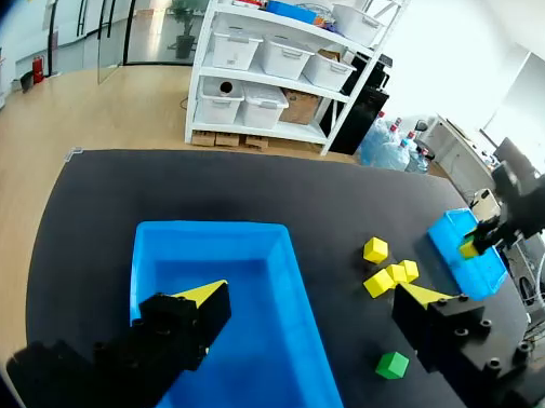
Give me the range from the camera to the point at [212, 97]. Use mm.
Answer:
Roughly 1260 mm.
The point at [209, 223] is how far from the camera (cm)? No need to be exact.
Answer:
Roughly 24 cm from the viewpoint.
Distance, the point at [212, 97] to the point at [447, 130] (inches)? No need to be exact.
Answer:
approx 118 in
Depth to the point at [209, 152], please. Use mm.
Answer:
Roughly 415 mm.
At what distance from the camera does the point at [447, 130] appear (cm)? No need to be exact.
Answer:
About 235 cm.
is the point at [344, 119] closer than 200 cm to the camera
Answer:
Yes
